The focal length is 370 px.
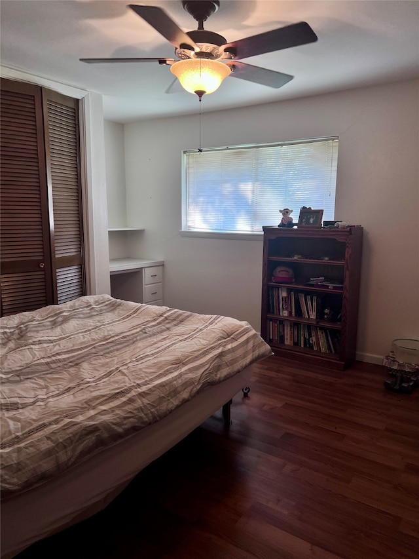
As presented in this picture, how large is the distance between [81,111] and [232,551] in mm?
3456

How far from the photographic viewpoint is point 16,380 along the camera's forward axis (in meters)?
1.59

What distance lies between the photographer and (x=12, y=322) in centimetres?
219

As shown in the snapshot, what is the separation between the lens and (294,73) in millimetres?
2900

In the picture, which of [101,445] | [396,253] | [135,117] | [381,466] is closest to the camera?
[101,445]

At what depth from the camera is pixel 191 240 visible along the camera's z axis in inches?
173

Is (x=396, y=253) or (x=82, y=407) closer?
(x=82, y=407)

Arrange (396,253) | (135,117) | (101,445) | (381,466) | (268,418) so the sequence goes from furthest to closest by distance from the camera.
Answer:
(135,117) → (396,253) → (268,418) → (381,466) → (101,445)

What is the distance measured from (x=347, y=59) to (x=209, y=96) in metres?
1.28

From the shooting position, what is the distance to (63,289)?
3361 millimetres

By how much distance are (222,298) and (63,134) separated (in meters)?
2.28

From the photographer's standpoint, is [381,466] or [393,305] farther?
[393,305]

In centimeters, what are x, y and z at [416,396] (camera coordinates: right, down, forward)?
(157, 89, 282)

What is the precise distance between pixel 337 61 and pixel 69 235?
2580mm

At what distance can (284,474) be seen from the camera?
1938mm

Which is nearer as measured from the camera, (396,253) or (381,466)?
(381,466)

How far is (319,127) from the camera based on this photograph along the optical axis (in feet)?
11.4

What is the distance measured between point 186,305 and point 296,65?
2.79 meters

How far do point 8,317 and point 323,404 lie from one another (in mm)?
2175

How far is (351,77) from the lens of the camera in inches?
117

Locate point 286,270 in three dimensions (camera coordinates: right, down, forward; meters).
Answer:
(0.74, -0.08, 3.60)

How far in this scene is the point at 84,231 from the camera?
11.6 ft

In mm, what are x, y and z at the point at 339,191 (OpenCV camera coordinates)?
(1201, -811, 3453)
